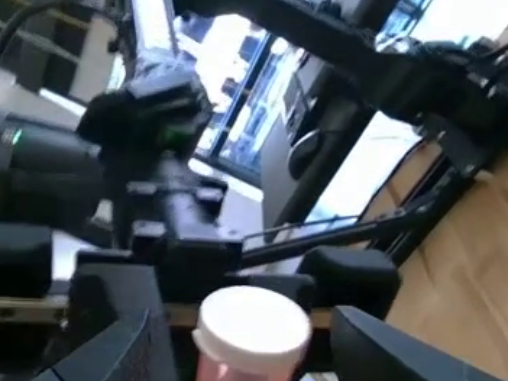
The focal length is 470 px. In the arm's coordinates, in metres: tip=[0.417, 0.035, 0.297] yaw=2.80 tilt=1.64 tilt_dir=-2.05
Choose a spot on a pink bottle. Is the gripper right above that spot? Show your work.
Pink bottle: pixel (251, 333)
Going straight down, the gripper lands at: (250, 325)
Gap right in the image ≈ -0.001 m
Gap up in the image ≈ -0.004 m
Image right, in the arm's axes = (cos(yaw), sin(yaw)) = (cos(2.80), sin(2.80)) = (-0.942, 0.335)
Image up, in the arm's axes = (-sin(yaw), cos(yaw)) = (-0.335, -0.942)
Move = gap right × image right + gap up × image up = -0.001 × (-0.942, 0.335) + (-0.004) × (-0.335, -0.942) = (0.002, 0.003) m
Goal = tip + move = (0.417, 0.035) + (0.002, 0.003) = (0.419, 0.038) m
Distance to move = √(0.002² + 0.003²) = 0.004 m
Lined up (within 0.02 m)? 0.004 < 0.02, so yes
